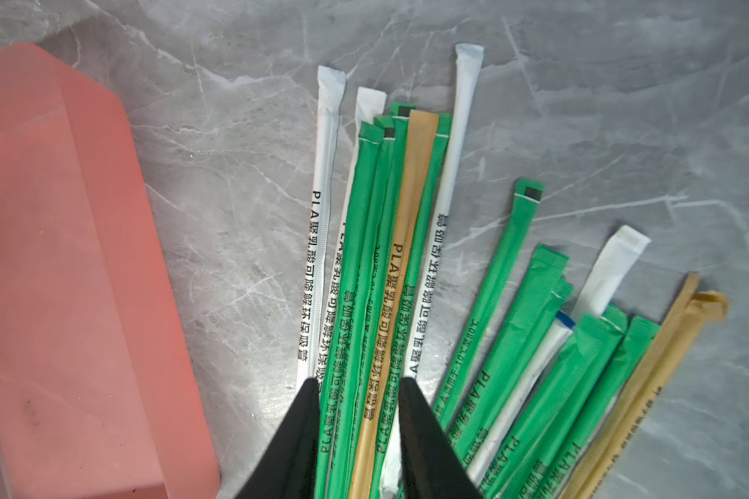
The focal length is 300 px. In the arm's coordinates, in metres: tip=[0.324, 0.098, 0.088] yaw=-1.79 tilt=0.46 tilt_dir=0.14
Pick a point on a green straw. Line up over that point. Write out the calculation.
Green straw: at (529, 190)
Spot straight below the gripper: (383, 319)
Gap right in the picture ~ 0.073 m
Gap up in the picture ~ 0.064 m
Picture right, in the arm's axes = (cos(yaw), sin(yaw)) = (cos(-1.79), sin(-1.79)) = (-0.217, -0.976)
Picture up, in the arm's axes = (-sin(yaw), cos(yaw)) = (0.976, -0.217)
Move = gap right * picture right + gap up * picture up = 0.073 * (-0.217, -0.976) + 0.064 * (0.976, -0.217) = (0.047, -0.085) m
Target = tip + move = (0.324, 0.098) + (0.047, -0.085) = (0.371, 0.013) m
Distance to move = sqrt(0.047**2 + (-0.085)**2) = 0.097 m
Lined up before moving (within 0.02 m)? 0.097 >= 0.02, so no
